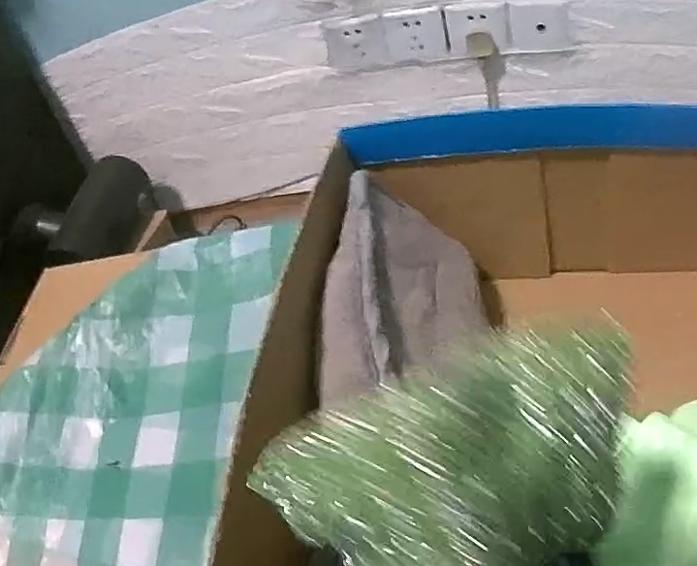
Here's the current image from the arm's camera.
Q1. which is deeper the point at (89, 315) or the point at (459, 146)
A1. the point at (89, 315)

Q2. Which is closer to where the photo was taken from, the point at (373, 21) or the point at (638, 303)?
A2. the point at (638, 303)

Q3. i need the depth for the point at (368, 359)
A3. 22.3 centimetres

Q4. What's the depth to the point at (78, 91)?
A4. 91.9 centimetres

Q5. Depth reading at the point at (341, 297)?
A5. 23.6 centimetres

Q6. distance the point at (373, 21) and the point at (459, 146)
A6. 58.3 centimetres

